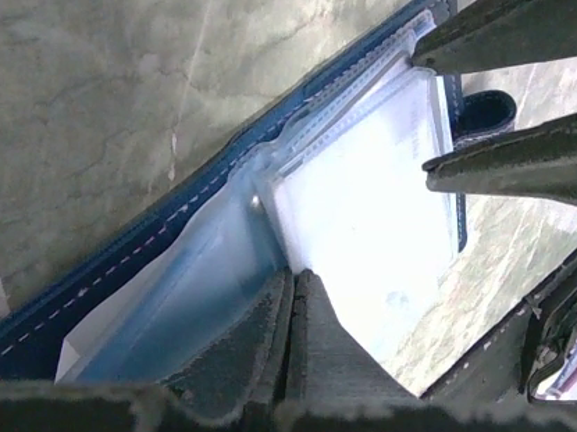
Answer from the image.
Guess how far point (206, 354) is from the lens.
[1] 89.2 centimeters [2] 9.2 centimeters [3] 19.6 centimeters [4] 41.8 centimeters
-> [2] 9.2 centimeters
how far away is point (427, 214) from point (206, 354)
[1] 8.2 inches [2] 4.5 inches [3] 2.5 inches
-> [2] 4.5 inches
